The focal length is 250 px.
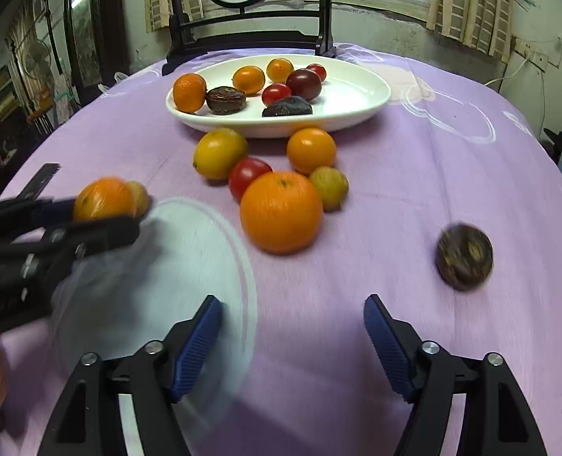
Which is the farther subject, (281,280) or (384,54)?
(384,54)

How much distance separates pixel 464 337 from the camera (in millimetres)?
99

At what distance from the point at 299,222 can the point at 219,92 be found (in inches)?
7.49

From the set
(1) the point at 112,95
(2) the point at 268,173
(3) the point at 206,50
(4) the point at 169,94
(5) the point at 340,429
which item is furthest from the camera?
(3) the point at 206,50

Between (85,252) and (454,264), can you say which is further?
(454,264)

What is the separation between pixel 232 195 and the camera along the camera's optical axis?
0.162m

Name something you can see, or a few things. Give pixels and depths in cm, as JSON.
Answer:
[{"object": "dark wrinkled fruit", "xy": [464, 257], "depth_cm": 11.2}, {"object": "big orange", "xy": [281, 211], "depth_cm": 11.9}]

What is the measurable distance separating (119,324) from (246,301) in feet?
0.267

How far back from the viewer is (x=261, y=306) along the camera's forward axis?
0.399ft

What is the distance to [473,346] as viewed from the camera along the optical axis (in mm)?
94

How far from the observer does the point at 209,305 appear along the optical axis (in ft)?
0.345

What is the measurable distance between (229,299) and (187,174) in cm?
11.6

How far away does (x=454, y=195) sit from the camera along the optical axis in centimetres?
16.2

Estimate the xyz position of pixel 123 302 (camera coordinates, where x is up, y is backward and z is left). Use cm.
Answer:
(-4.5, -12.4, 9.9)

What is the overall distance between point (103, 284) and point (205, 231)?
0.083 meters

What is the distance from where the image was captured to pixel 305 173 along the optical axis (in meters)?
0.175

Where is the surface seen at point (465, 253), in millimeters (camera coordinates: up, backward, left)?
(-14, -113, -107)

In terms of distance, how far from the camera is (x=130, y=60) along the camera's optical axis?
1090mm
